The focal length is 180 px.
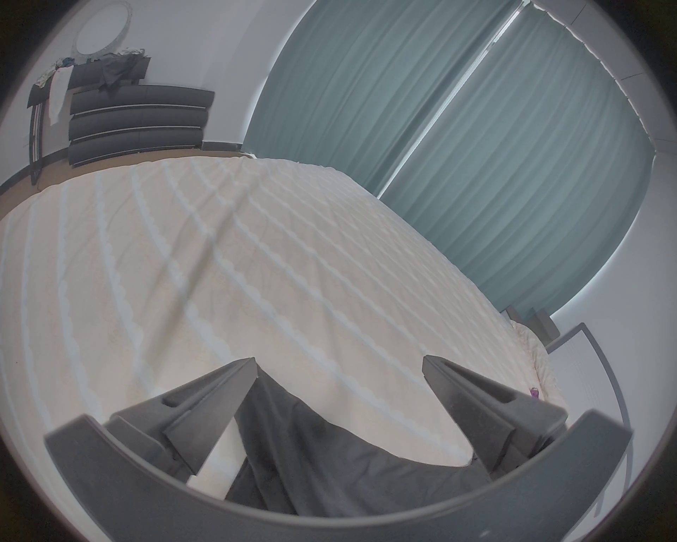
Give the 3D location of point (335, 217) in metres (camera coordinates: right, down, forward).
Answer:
(-0.008, -0.153, 0.518)

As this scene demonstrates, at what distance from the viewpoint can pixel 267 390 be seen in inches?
6.22

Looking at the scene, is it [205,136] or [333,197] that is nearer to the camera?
[333,197]

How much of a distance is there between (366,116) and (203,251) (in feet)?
4.794

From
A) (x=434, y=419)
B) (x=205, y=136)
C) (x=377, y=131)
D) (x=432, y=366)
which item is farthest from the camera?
(x=205, y=136)

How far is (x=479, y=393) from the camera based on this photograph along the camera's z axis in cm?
4.9

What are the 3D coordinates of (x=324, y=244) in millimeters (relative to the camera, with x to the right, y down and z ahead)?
(-28, -58, 396)

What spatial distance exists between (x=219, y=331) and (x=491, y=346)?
31.15 inches

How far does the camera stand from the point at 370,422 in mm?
183

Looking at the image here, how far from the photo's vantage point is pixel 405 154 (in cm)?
110.1

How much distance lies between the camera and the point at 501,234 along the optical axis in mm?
1017

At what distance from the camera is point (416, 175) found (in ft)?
3.721

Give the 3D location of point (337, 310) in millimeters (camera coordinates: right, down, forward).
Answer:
(0, 62, 287)

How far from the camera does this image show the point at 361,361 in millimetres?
241

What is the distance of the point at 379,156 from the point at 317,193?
909 mm

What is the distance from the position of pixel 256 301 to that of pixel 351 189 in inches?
30.67

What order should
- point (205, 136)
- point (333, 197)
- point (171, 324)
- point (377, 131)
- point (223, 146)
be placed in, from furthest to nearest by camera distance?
point (223, 146) > point (205, 136) > point (377, 131) > point (333, 197) > point (171, 324)

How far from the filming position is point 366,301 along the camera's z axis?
0.335 m

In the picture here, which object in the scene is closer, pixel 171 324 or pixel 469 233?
pixel 171 324

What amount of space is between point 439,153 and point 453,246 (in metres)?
0.667

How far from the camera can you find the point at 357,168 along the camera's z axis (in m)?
1.296

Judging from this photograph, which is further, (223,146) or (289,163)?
(223,146)

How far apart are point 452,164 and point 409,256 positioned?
35.82 inches
